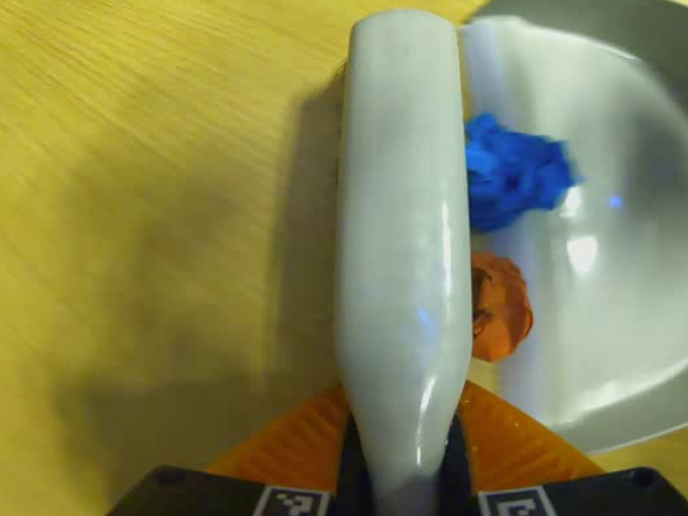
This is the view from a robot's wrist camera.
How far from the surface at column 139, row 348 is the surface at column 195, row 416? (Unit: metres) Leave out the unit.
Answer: 0.039
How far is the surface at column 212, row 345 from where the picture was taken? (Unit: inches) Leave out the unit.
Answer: 6.5
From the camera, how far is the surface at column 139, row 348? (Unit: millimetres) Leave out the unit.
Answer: 165
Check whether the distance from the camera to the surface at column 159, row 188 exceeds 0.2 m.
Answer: no
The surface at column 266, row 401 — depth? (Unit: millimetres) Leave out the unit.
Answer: 162
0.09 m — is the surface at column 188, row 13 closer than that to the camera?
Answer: no
